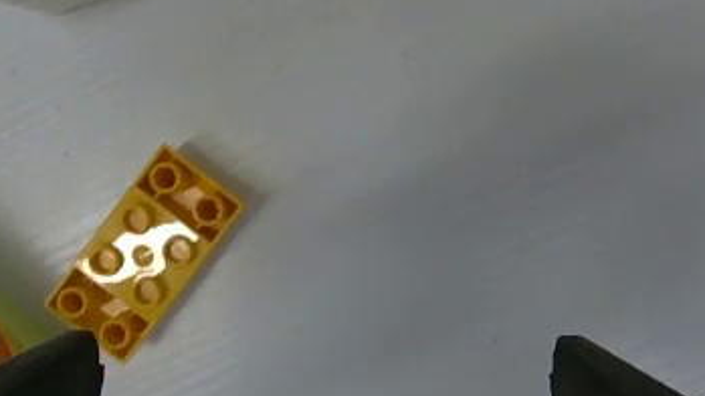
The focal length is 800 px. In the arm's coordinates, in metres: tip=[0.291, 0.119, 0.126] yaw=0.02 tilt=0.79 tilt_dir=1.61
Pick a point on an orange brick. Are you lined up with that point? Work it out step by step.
Orange brick: at (146, 255)
Going straight down, the gripper lands at: (345, 284)
Offset right in the picture ≈ -0.060 m
Offset up in the picture ≈ 0.010 m
Picture right, in the arm's axes = (cos(yaw), sin(yaw)) = (cos(0.02), sin(0.02)) = (1.000, 0.020)
Picture up, in the arm's axes = (-sin(yaw), cos(yaw)) = (-0.020, 1.000)
Move = offset right × picture right + offset up × picture up = -0.060 × (1.000, 0.020) + 0.010 × (-0.020, 1.000) = (-0.060, 0.009) m
New position = tip + move = (0.291, 0.119) + (-0.060, 0.009) = (0.231, 0.128) m
Distance to move = √((-0.060)² + 0.009²) = 0.061 m
Lined up (within 0.02 m)? 0.061 ≥ 0.02, so no
